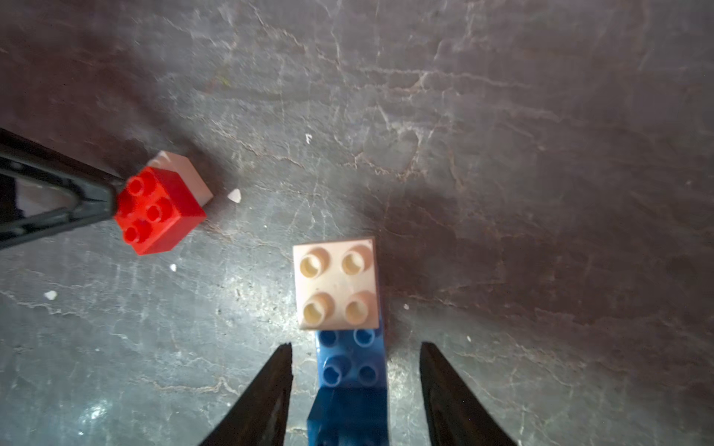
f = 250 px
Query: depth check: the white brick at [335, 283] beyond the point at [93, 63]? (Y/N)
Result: N
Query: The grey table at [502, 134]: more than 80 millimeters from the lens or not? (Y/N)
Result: Y
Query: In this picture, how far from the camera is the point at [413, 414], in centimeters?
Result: Around 14.9 centimeters.
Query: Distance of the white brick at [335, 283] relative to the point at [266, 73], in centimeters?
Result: 13.7 centimeters
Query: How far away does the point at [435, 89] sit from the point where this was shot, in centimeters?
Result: About 14.8 centimeters from the camera.
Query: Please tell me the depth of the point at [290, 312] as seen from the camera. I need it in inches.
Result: Estimated at 6.3 inches.
